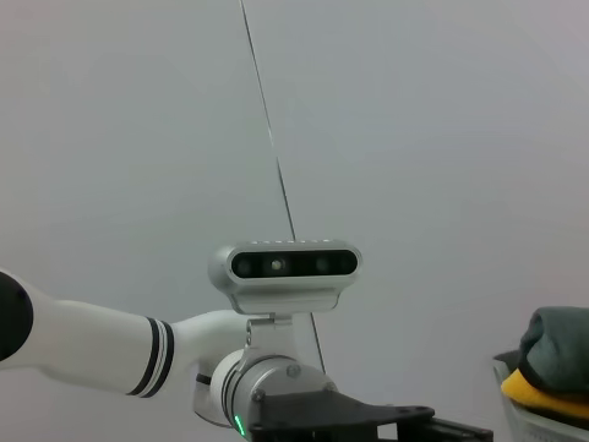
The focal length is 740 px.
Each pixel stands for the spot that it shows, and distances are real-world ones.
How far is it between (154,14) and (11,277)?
39.1 centimetres

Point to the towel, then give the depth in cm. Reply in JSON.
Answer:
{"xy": [581, 404], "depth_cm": 51.1}

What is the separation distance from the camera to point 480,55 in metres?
0.777

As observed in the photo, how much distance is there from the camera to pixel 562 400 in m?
0.516

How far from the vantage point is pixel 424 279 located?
0.742 metres

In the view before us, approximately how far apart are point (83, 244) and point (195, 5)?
26.1 cm

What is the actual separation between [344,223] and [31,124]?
0.317m

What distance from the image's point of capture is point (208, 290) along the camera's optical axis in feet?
2.369

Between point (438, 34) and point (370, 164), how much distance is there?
15.5cm

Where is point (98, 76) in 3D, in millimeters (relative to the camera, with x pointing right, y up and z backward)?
(-190, 140, -728)

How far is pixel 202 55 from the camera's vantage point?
744mm

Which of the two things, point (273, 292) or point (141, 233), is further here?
point (141, 233)

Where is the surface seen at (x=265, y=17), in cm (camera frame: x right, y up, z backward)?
(-3.0, 20.6, -75.7)

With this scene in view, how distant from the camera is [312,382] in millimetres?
446

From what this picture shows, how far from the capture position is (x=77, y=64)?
0.726 meters

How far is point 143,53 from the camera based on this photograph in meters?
0.736

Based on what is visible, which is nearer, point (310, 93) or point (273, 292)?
point (273, 292)
